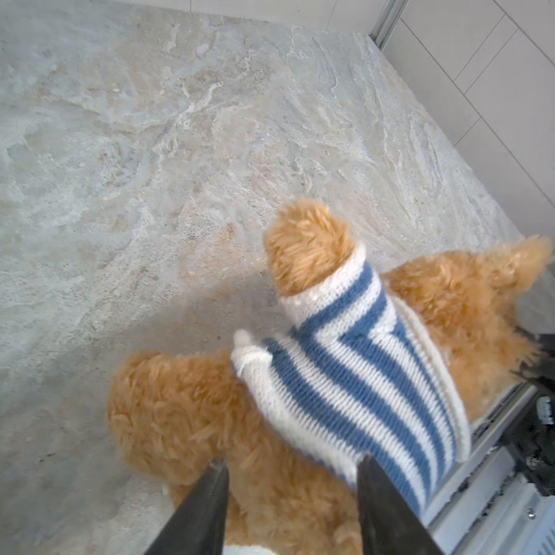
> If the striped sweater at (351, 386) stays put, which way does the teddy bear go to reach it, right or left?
right
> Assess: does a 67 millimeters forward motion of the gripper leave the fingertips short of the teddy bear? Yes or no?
no
